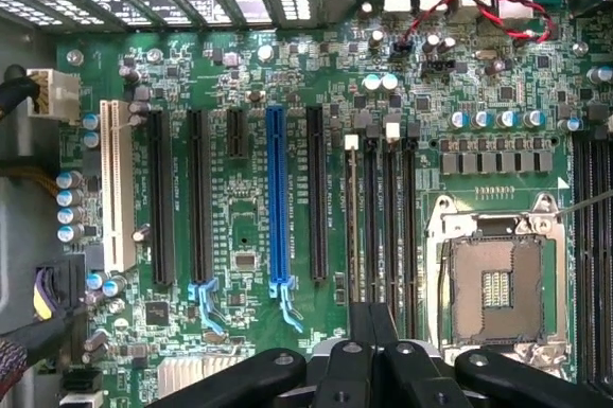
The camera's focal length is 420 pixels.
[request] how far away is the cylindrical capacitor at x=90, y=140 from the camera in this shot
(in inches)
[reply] 8.4
